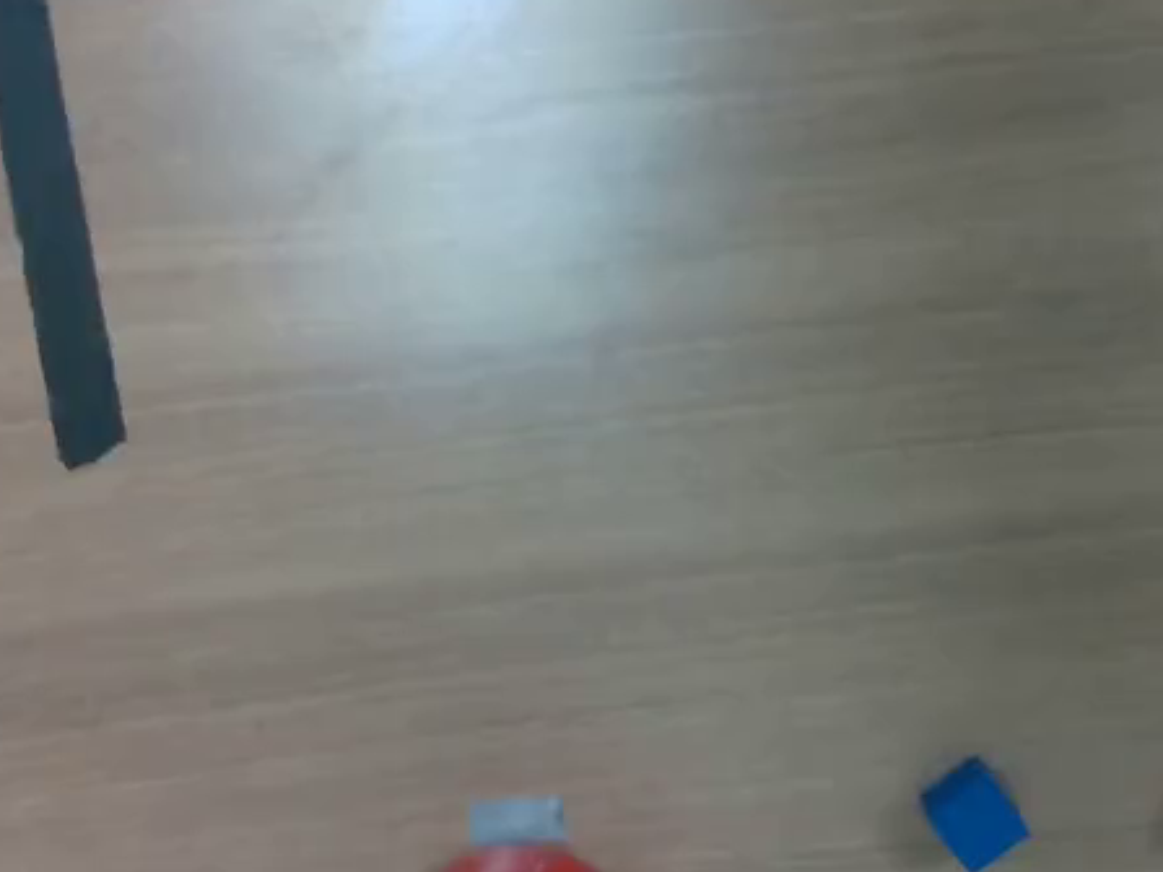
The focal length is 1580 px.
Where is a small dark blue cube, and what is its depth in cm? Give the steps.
Location: (974, 813)
Edge pixels: (946, 777), (1003, 854)
Apparent size = √((1003 − 946)² + (854 − 777)²) = 96 px
Real size ≈ 3.2 cm
Distance = focal length × real size / apparent size = 1580 × 3.2 / 96 = 52.7 cm
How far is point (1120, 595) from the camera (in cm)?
55.3
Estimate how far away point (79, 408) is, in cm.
53.7
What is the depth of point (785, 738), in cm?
55.8
